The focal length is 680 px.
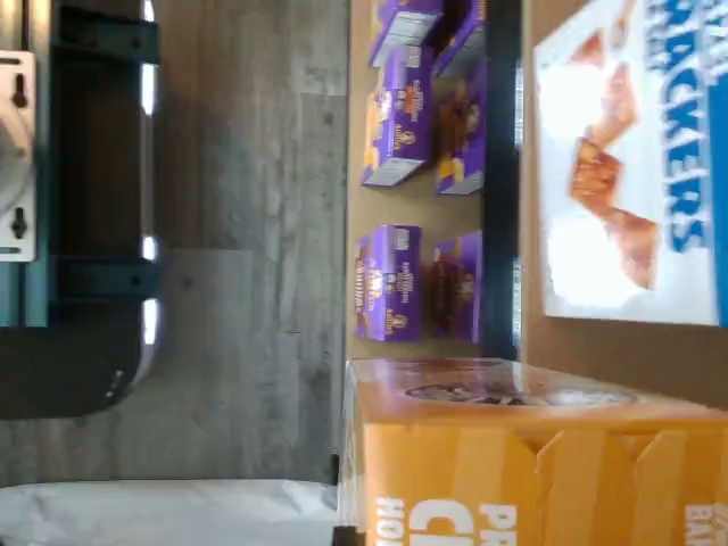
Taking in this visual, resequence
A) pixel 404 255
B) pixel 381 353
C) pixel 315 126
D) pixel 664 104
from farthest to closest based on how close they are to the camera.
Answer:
pixel 315 126
pixel 381 353
pixel 404 255
pixel 664 104

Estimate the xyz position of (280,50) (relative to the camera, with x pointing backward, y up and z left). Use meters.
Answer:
(-1.074, 0.366, 0.145)

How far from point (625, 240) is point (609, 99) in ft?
0.200

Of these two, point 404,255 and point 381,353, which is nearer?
point 404,255

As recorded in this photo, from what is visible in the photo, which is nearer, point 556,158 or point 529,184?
point 556,158

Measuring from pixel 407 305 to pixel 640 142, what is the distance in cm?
55.1

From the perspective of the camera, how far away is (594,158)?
303 millimetres

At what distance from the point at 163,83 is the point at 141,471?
57.8 cm

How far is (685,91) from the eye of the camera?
0.243 meters

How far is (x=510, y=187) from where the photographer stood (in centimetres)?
38.8

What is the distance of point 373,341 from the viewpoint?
1.007 m

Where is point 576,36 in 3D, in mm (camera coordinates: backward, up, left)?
(-321, 115, -94)

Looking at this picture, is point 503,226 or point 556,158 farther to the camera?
point 503,226

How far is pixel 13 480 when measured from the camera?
3.218 ft

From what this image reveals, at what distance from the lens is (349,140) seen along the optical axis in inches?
40.52

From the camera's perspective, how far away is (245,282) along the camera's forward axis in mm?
1050

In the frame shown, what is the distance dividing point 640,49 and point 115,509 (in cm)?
94.0

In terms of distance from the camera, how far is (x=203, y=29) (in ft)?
3.458

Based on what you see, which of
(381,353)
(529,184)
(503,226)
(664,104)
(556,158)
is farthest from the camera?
(381,353)

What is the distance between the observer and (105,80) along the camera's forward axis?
27.71 inches

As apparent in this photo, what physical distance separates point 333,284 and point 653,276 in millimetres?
829

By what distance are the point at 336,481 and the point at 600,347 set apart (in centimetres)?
75.1

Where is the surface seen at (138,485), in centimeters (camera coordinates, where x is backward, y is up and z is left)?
(-99.1, -28.6, 33.8)
